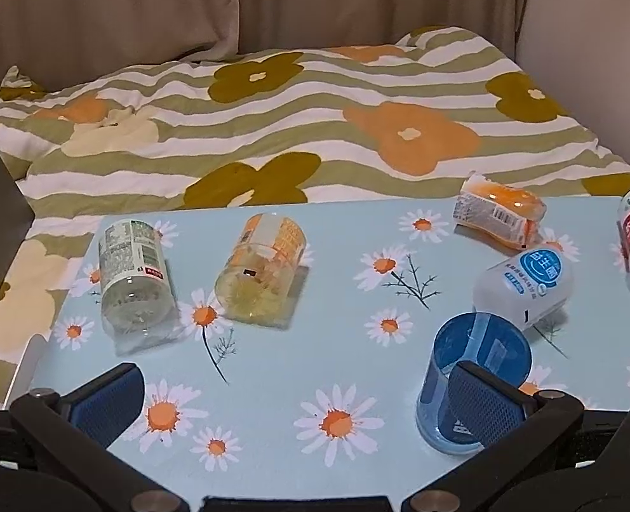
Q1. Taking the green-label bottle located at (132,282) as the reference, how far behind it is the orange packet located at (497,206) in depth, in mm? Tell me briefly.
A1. Around 74 mm, I think.

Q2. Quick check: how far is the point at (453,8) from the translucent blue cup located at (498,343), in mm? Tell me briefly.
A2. Roughly 1536 mm.

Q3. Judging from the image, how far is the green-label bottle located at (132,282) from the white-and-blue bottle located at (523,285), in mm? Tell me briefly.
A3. About 312 mm apart.

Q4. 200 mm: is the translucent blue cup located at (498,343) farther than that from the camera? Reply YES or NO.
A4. YES

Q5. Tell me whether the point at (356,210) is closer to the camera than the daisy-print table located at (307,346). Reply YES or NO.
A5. NO

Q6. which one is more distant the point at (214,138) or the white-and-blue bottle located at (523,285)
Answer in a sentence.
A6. The point at (214,138) sits farther back.

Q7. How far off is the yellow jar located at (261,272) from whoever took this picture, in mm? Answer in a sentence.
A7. That's 371 mm.

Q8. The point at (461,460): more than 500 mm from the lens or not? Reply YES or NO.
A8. NO

